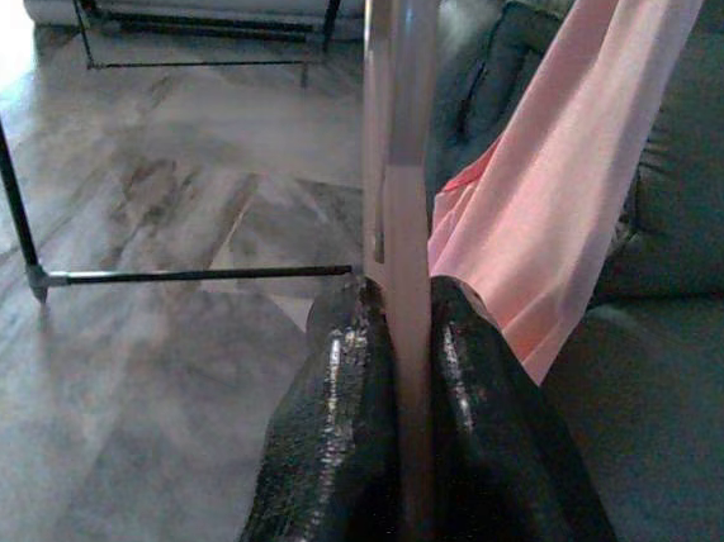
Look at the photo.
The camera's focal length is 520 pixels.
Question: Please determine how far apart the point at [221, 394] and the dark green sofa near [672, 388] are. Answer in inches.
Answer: Around 23.3 in, point to point.

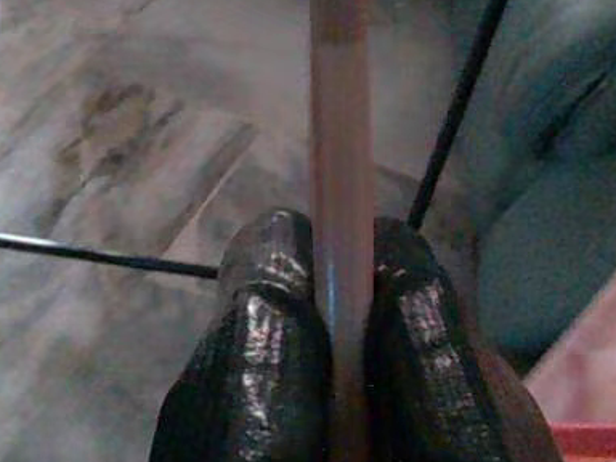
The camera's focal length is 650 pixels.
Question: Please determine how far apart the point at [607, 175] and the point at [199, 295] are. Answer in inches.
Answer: Around 19.2 in, point to point.

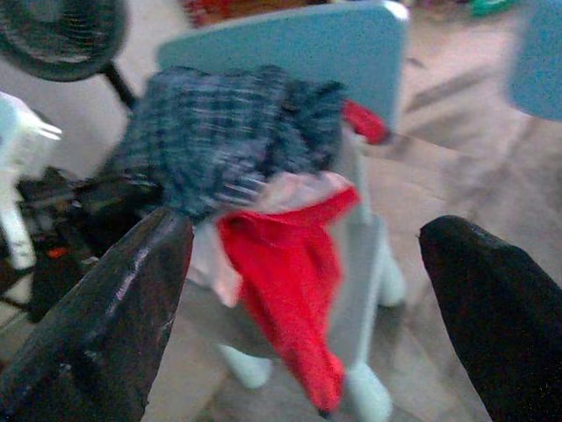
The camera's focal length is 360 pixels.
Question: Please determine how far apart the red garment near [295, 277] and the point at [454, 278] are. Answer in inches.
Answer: Around 8.9 in, point to point.

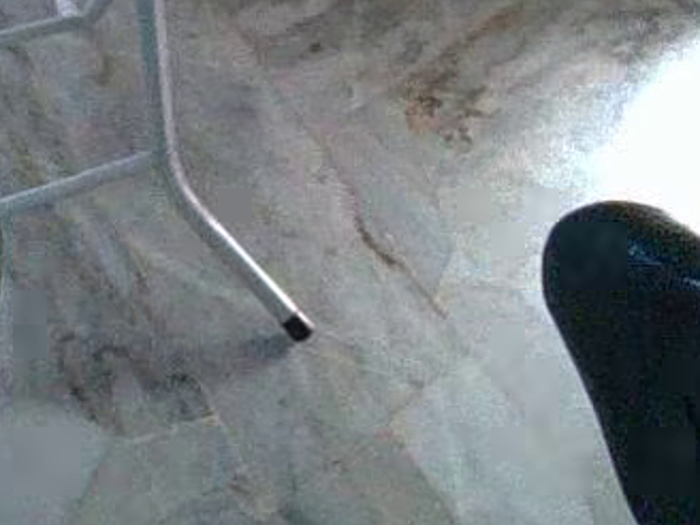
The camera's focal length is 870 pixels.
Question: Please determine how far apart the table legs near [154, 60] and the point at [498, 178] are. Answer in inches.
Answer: Around 22.8 in, point to point.

